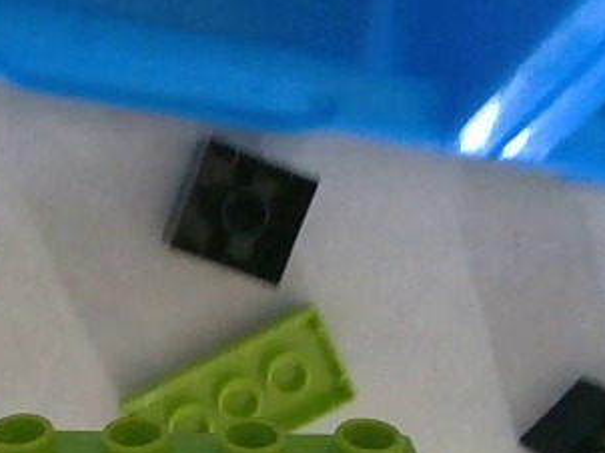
Of the point at (87, 365) and the point at (535, 189), the one nearer the lens is the point at (87, 365).
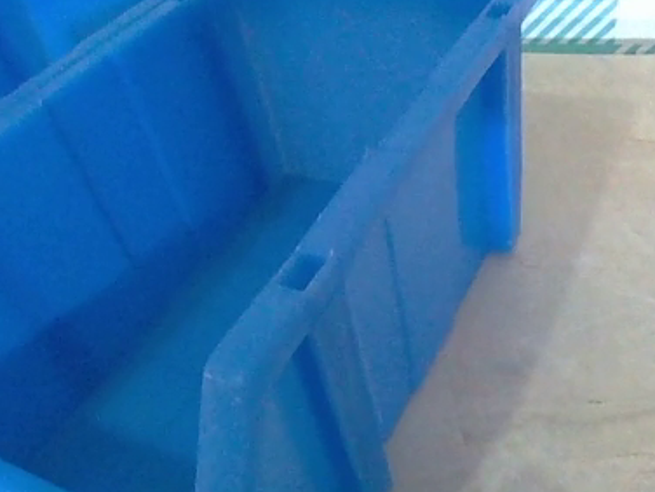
Of the point at (398, 484) and the point at (270, 440), the one nearer the lens is the point at (270, 440).
